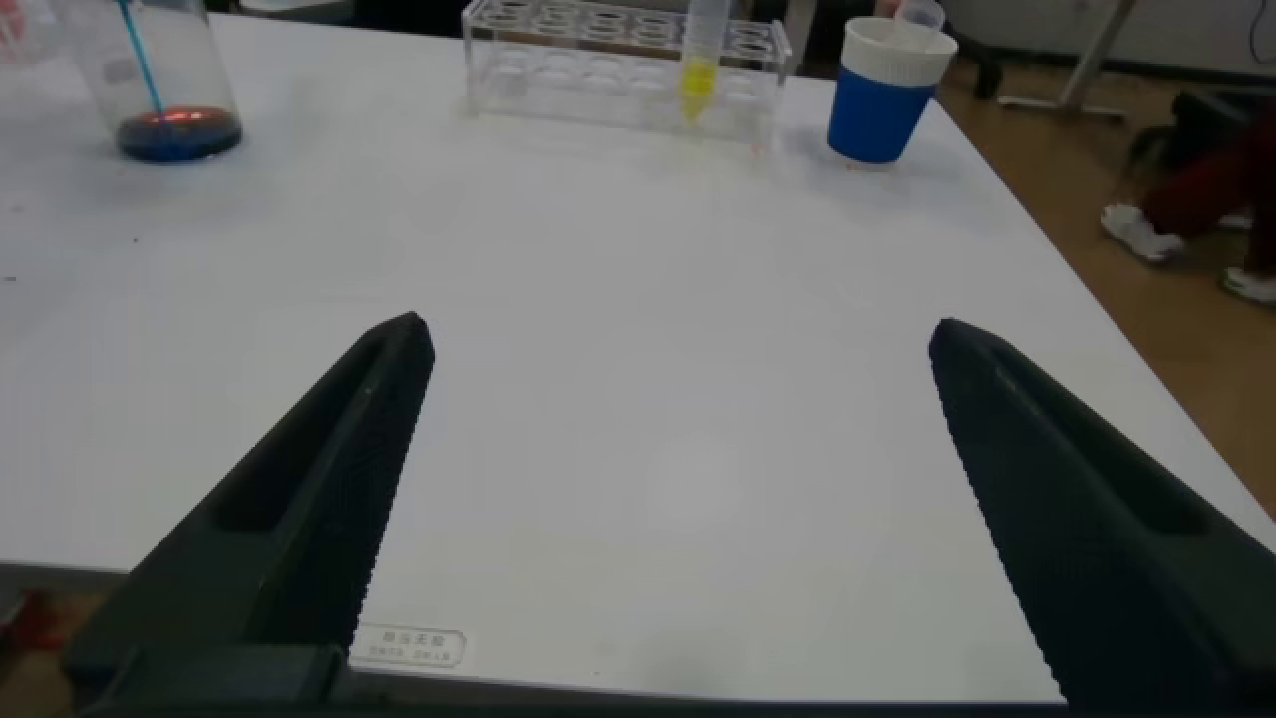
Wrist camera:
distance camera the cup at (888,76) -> 17.4 in
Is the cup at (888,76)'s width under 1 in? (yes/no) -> no
